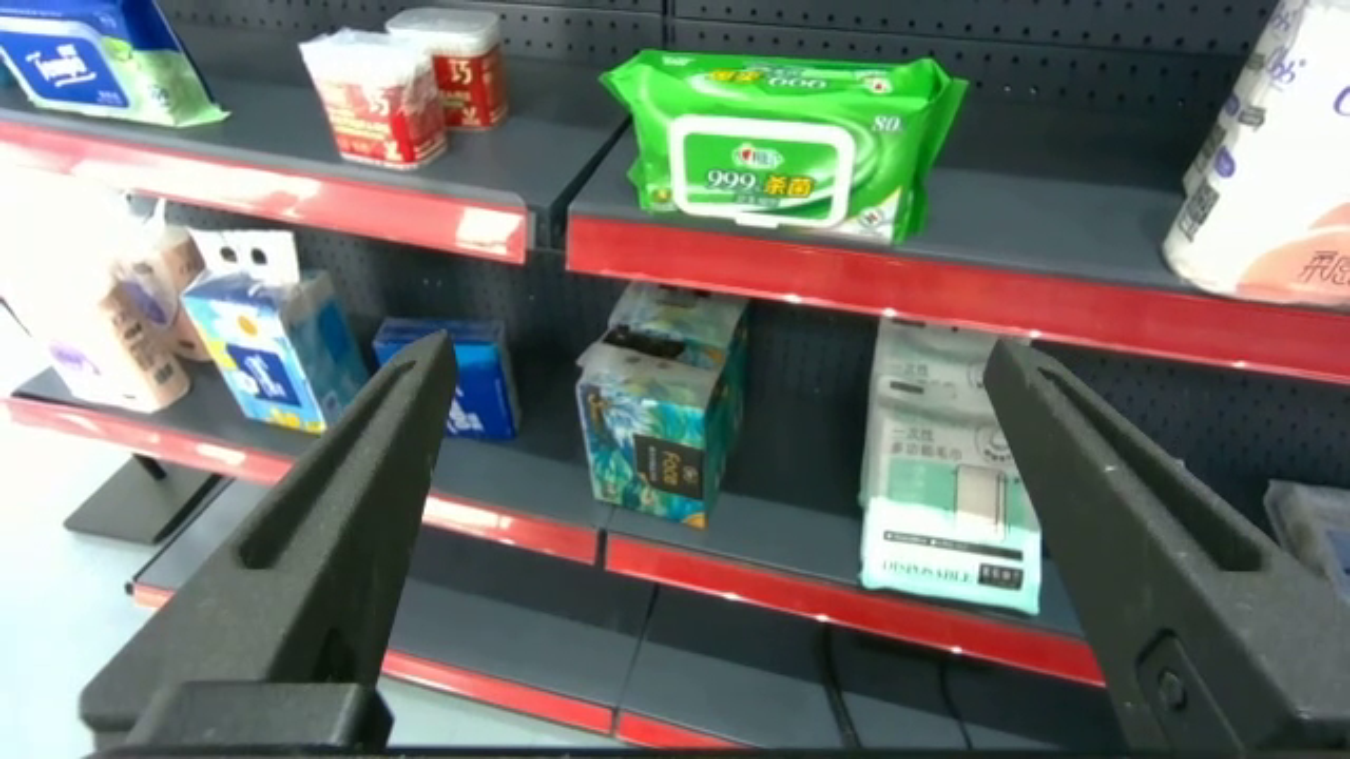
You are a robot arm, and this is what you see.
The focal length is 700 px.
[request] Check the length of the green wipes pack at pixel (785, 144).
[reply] 7.4 inches
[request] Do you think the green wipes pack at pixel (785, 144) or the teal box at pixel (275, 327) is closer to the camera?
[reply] The green wipes pack
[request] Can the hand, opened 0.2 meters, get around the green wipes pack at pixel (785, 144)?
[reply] Yes
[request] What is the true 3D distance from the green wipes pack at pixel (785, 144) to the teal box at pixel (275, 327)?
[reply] 23.3 inches
